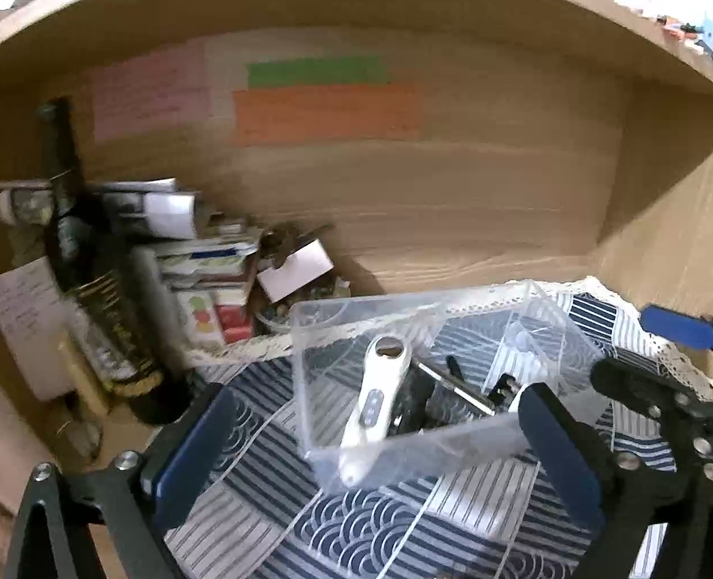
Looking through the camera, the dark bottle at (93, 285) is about 196 mm away.
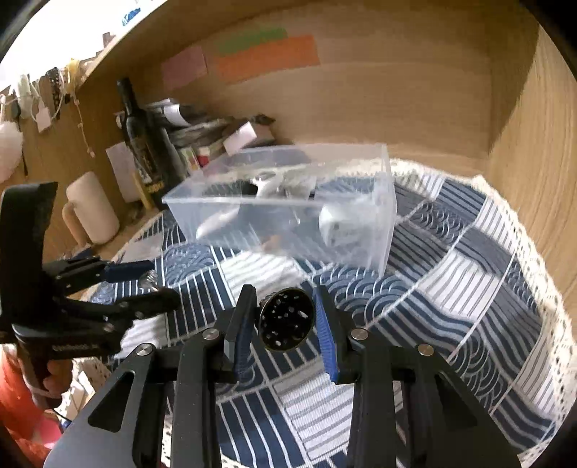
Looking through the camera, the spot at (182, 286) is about 230 mm away.
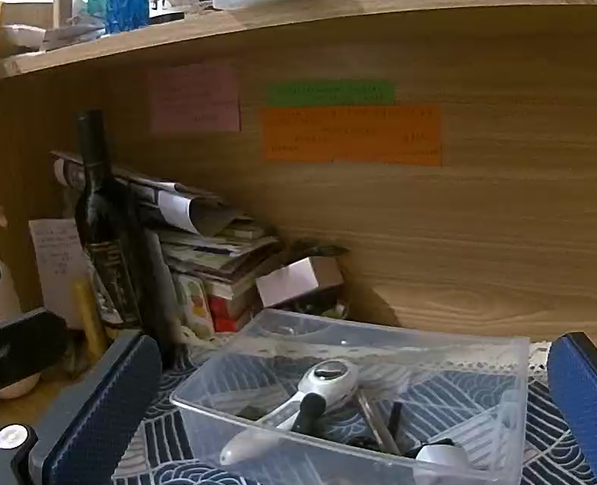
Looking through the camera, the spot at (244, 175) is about 570 mm away.
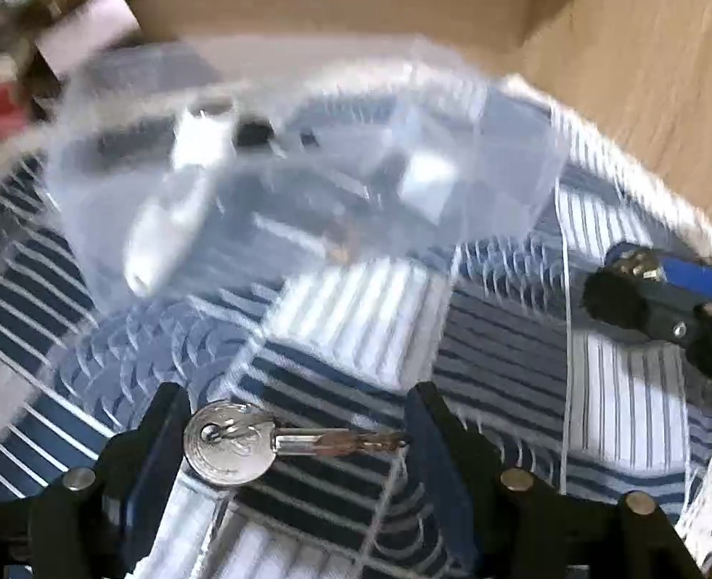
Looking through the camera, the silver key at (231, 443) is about 106 mm away.
